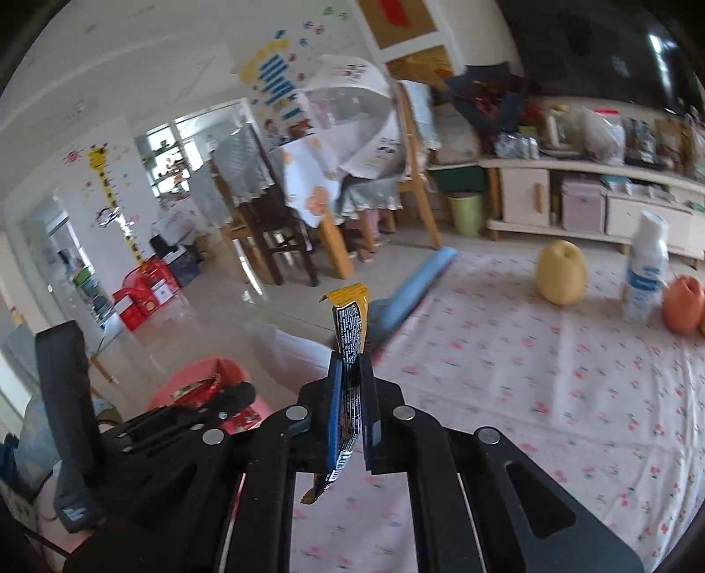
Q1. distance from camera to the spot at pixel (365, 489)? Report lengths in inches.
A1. 7.7 inches

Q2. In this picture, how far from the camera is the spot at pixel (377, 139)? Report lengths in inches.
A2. 41.7 inches

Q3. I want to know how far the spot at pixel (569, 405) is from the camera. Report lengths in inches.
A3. 7.2 inches

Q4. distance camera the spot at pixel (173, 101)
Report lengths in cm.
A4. 246.3 centimetres

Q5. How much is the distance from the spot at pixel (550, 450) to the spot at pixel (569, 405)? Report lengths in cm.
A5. 5.2 centimetres

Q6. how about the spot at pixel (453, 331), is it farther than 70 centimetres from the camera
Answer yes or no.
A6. No

